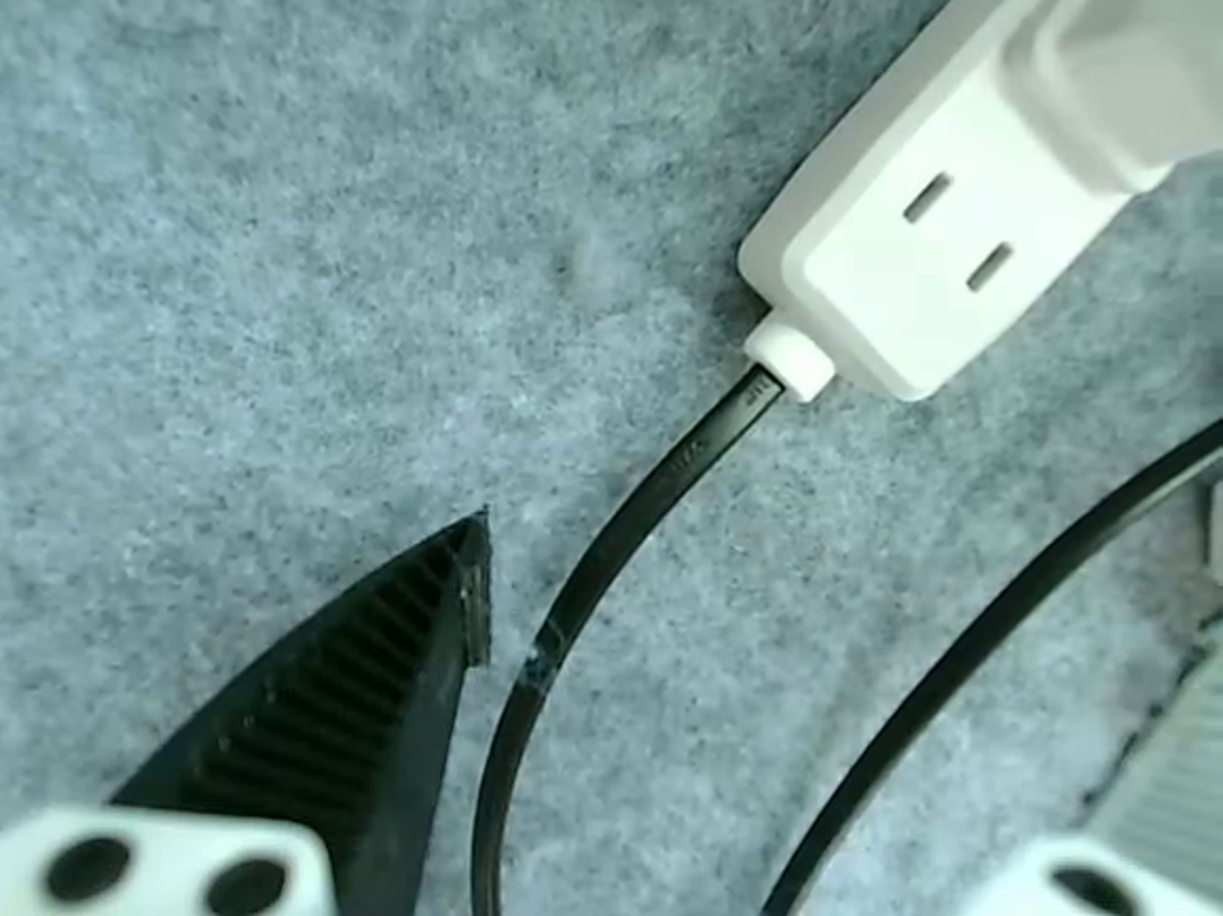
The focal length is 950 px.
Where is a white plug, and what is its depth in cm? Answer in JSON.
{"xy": [1061, 85], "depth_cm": 10.3}
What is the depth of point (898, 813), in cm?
15.3
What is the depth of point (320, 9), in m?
0.117
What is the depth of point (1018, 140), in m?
0.109
